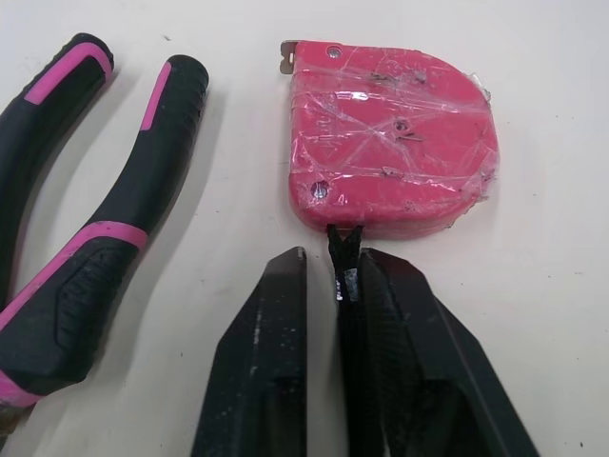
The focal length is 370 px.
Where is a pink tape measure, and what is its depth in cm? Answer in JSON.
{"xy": [389, 132], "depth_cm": 10.1}
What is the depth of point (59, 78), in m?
0.10
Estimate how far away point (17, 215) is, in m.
0.10
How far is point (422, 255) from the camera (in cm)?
10.7
